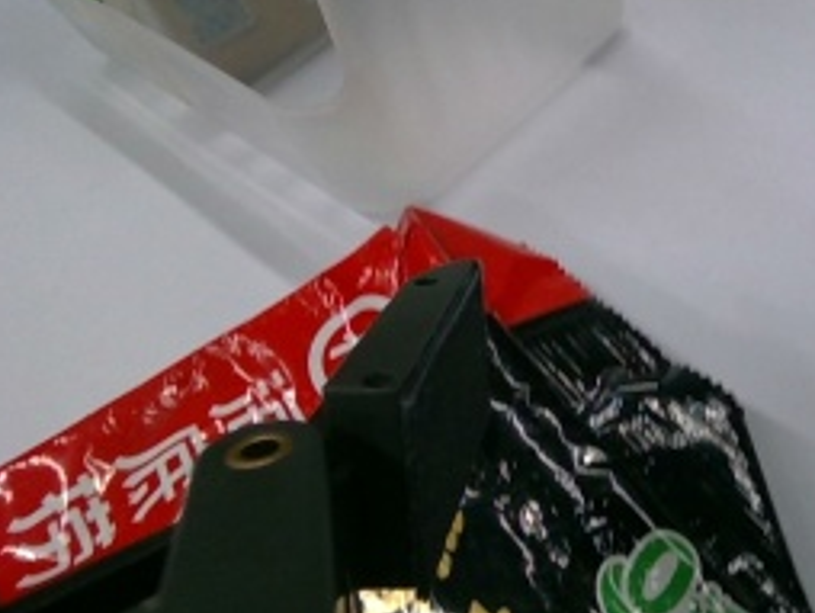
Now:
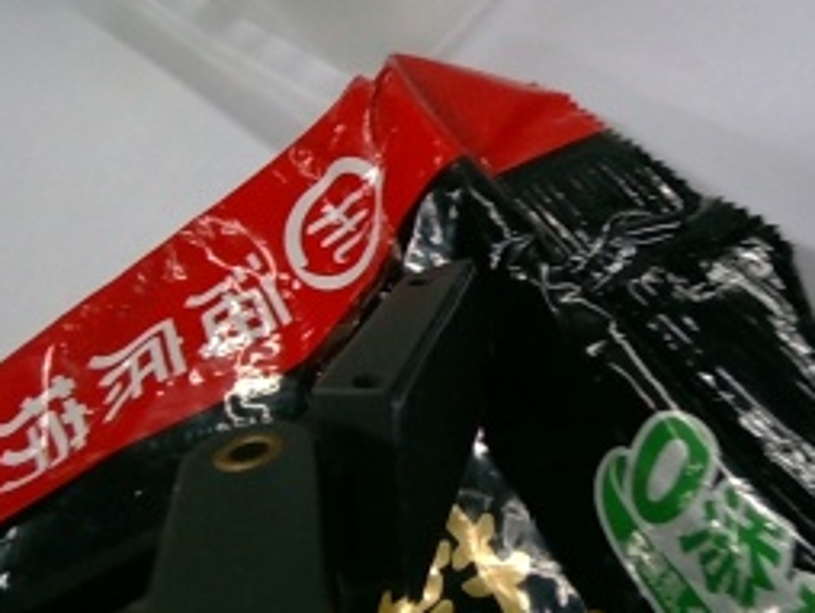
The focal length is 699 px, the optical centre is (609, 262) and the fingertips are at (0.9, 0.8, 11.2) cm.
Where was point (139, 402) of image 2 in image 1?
[171, 505]
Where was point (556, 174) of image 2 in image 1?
[556, 331]
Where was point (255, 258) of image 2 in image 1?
[278, 375]
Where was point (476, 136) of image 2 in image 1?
[489, 292]
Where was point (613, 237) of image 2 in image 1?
[605, 389]
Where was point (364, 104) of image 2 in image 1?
[391, 252]
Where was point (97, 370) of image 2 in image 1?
[122, 471]
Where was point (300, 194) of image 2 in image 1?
[323, 322]
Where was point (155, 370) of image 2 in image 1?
[185, 474]
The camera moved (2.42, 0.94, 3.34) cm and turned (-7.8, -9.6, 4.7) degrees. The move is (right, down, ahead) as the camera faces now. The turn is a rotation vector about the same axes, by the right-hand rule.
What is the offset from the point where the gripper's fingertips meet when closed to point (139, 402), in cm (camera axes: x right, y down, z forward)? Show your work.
Same point in image 1: (171, 505)
Lens distortion: small
Corrected for the turn = (171, 505) rotated by (7.8, 9.6, -4.7) degrees = (347, 414)
Shift in x = 347 - 139 = 208 px
Pixels from centre = 347 - 609 = -262 px
Depth = (focal length * move right - pixels from centre * move ahead) / shift = (699 * 2.42 - (-262) * 3.34) / 208 = (1691.58 - (-875.08)) / 208 = 2566.66 / 208 = 12.3 cm
Right of the camera = (x - centre x) * depth / focal length = (139 - 609) * 12.3 / 699 = -8.3 cm
Down from the camera = (y - centre y) * depth / focal length = (402 - 262) * 12.3 / 699 = 2.5 cm
From the fingertips = (right, down, depth) - fingertips = (-8.3, 2.5, 12.3) - (0.9, 0.8, 11.2) = (-9.2, 1.7, 1.1) cm
Would the fingertips close on that exact spot? no
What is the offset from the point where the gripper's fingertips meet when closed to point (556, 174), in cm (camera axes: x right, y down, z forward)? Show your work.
Same point in image 1: (556, 331)
Lens distortion: small
Corrected for the turn = (556, 331) rotated by (7.8, 9.6, -4.7) degrees = (675, 235)
Shift in x = 675 - 556 = 119 px
Pixels from centre = 675 - 609 = 66 px
Depth = (focal length * move right - pixels from centre * move ahead) / shift = (699 * 2.42 - 66 * 3.34) / 119 = (1691.58 - 220.44) / 119 = 1471.14 / 119 = 12.4 cm
Right of the camera = (x - centre x) * depth / focal length = (556 - 609) * 12.4 / 699 = -0.9 cm
Down from the camera = (y - centre y) * depth / focal length = (174 - 262) * 12.4 / 699 = -1.6 cm
From the fingertips = (right, down, depth) - fingertips = (-0.9, -1.6, 12.4) - (0.9, 0.8, 11.2) = (-1.8, -2.4, 1.2) cm
Would the fingertips close on that exact spot? no
